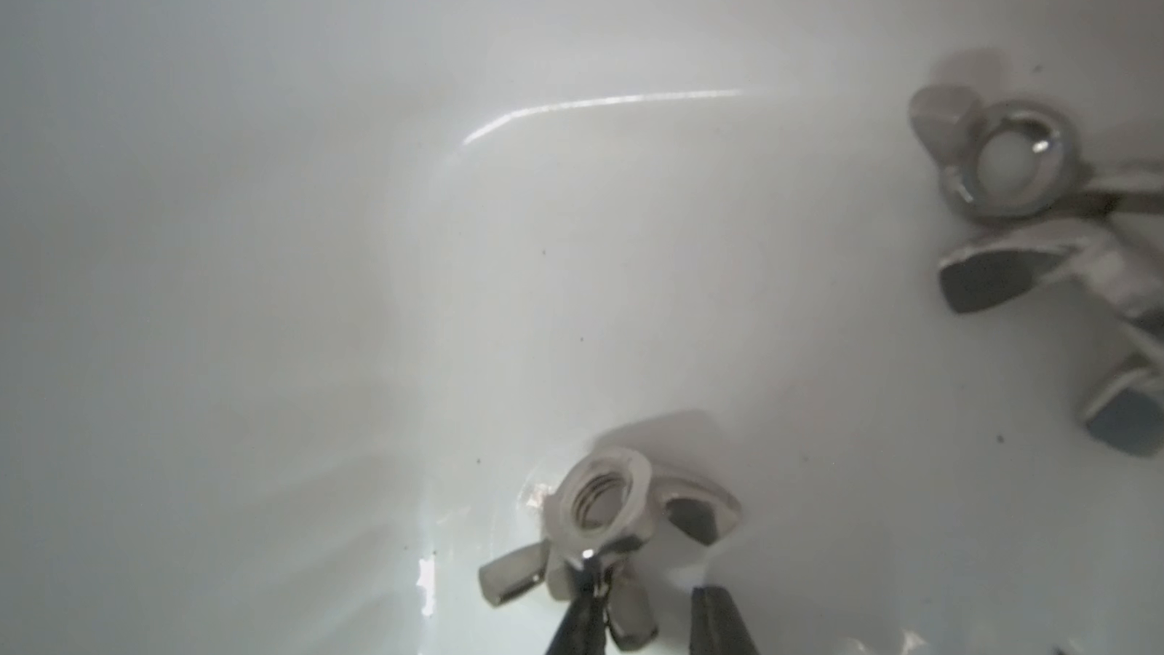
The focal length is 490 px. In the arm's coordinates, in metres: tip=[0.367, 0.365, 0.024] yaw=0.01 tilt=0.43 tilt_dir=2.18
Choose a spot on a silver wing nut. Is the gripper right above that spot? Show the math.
Silver wing nut: pixel (601, 524)
Going straight down, the gripper lands at: (617, 605)
Error right in the picture ≈ -0.004 m
Error up in the picture ≈ 0.014 m
Picture right, in the arm's axes = (cos(yaw), sin(yaw)) = (cos(0.01), sin(0.01)) = (1.000, 0.010)
Picture up, in the arm's axes = (-sin(yaw), cos(yaw)) = (-0.010, 1.000)
Move = error right * picture right + error up * picture up = -0.004 * (1.000, 0.010) + 0.014 * (-0.010, 1.000) = (-0.004, 0.014) m
New position = tip + move = (0.367, 0.365) + (-0.004, 0.014) = (0.363, 0.379) m
Length of the move = sqrt((-0.004)^2 + 0.014^2) = 0.015 m
Lined up (within 0.02 m)? 0.015 < 0.02, so yes
